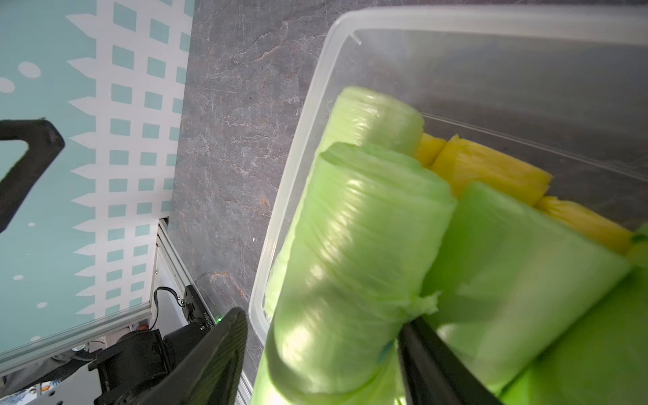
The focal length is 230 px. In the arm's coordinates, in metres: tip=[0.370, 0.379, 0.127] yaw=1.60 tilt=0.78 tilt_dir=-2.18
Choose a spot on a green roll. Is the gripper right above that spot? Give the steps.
Green roll: at (518, 274)
Where the gripper would land: (409, 259)
Error right in the picture ≈ 0.063 m
Error up in the picture ≈ 0.025 m (as if seen from straight overhead; perspective puts the point's pixel below the landing spot)
Picture right, in the arm's axes = (cos(yaw), sin(yaw)) = (cos(1.60), sin(1.60)) = (-0.029, 1.000)
Picture up, in the arm's axes = (-sin(yaw), cos(yaw)) = (-1.000, -0.029)
Move = error right × picture right + error up × picture up = 0.063 × (-0.029, 1.000) + 0.025 × (-1.000, -0.029) = (-0.027, 0.062) m
New position = tip + move = (0.370, 0.379) + (-0.027, 0.062) = (0.343, 0.441) m
Length of the move = √((-0.027)² + 0.062²) = 0.068 m
Lined up (within 0.02 m)? 0.068 ≥ 0.02, so no
